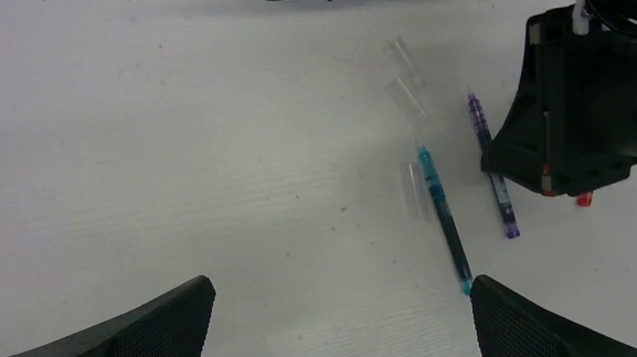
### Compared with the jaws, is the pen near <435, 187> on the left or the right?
The answer is right.

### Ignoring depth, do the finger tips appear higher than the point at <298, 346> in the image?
Yes.

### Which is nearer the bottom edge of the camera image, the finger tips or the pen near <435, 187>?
The finger tips are closer to the bottom edge than the pen near <435, 187>.

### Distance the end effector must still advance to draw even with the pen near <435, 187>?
Approximately 15.9cm.

